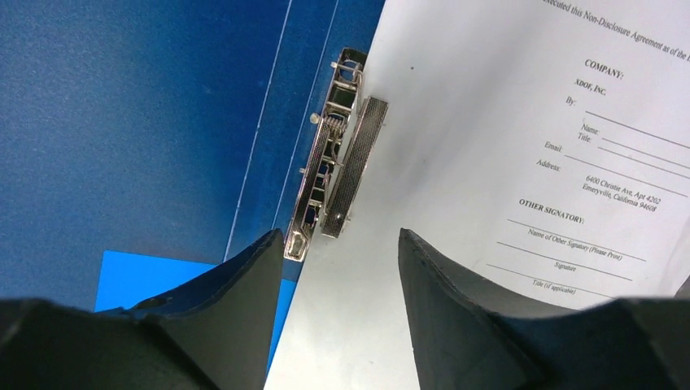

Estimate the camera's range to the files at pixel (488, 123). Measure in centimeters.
16.6
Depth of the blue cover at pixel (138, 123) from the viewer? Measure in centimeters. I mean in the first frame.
15.3
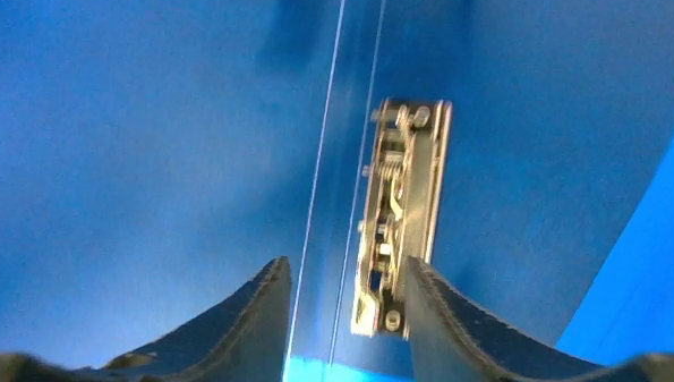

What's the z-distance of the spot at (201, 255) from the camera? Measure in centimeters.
22.2
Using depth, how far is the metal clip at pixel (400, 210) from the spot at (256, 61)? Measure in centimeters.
9.6
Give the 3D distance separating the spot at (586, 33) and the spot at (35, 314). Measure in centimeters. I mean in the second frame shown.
27.9
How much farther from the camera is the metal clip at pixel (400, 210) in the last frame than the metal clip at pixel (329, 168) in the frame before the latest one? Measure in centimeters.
4.2
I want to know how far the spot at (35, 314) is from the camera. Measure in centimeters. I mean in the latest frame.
23.3
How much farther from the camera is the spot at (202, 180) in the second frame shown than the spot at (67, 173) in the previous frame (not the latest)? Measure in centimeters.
6.9
